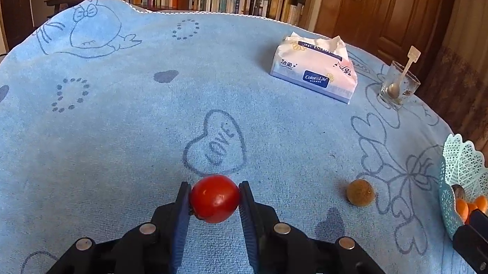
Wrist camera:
How far back from the lens is the tissue pack? Report lengths in centimeters.

About 26.2cm.

I'd like the distance from the camera to the brown round fruit located at (x=359, y=191). Report lengths in centimeters.

Estimated at 15.2cm.

Next: the blue cloth or the red tomato, which is closer to the camera?

The red tomato, it seems.

open gripper how much for the red tomato? Report lengths in centimeters.

Close to 2.7cm.

